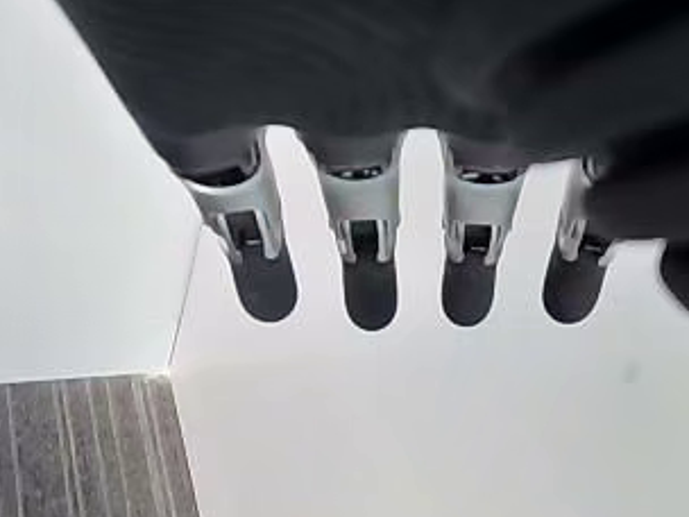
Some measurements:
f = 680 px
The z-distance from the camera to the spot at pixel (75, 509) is 561mm.
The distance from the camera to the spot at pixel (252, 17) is 79mm.
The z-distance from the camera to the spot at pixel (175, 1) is 79mm.
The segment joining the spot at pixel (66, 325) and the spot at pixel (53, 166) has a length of 203mm.
